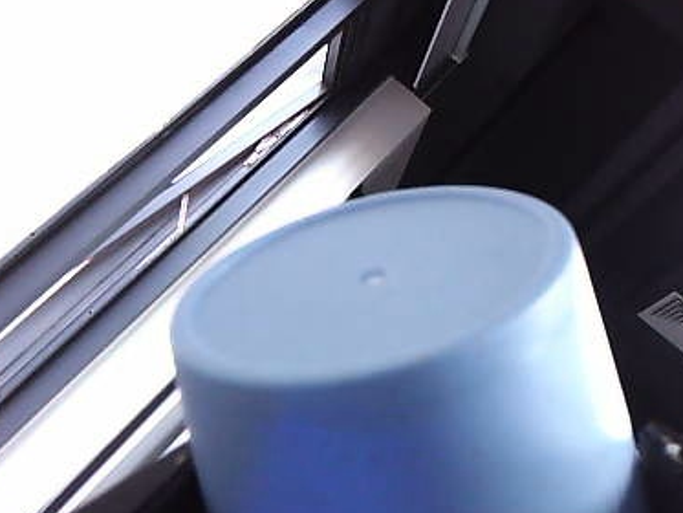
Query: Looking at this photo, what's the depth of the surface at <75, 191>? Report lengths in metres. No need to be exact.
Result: About 1.6 metres.
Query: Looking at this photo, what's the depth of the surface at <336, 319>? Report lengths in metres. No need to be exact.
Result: About 0.1 metres.
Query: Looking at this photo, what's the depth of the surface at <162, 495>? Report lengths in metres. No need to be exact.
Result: About 0.1 metres.
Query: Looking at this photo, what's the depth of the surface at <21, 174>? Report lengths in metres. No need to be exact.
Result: About 1.4 metres.
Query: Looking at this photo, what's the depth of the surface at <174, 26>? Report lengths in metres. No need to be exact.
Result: About 1.5 metres.
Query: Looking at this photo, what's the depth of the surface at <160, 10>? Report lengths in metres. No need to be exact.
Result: About 1.4 metres.
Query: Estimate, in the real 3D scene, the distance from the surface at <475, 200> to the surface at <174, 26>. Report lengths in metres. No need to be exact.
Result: Estimated: 1.5 metres.
